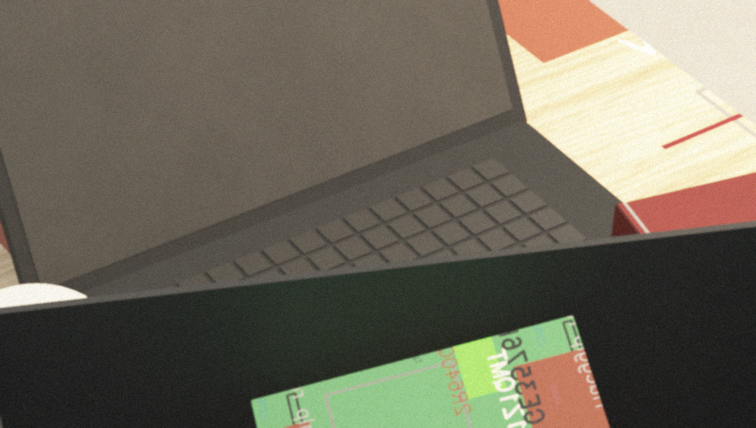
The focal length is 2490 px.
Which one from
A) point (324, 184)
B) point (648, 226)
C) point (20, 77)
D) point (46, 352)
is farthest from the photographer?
point (324, 184)

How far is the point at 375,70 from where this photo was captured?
4.915ft

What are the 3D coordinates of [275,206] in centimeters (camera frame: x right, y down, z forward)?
(-6.0, -0.4, 147.1)

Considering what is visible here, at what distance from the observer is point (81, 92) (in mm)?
1400

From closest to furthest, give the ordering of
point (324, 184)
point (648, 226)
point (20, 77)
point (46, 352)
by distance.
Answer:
point (46, 352) → point (648, 226) → point (20, 77) → point (324, 184)

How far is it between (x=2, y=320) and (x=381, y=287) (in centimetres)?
16.9

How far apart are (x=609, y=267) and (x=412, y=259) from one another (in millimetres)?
315

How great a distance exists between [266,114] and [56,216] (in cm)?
14.4

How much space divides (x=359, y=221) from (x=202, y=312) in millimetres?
375

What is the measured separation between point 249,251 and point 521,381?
0.400 m

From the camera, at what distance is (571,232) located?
1469mm

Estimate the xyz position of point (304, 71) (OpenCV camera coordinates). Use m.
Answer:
(-0.044, -0.084, 1.473)

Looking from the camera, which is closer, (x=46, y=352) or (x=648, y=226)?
(x=46, y=352)

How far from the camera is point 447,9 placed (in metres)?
1.521

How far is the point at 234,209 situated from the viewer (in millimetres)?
1456

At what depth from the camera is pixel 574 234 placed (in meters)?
1.467

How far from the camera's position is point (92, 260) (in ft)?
4.631

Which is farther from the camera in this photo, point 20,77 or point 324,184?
point 324,184

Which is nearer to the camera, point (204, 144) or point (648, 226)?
point (648, 226)

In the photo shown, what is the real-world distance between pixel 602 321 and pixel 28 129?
386mm

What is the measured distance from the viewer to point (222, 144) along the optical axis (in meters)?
1.449

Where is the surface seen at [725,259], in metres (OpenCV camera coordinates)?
(0.161, 0.021, 1.154)

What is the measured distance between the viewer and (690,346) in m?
1.185
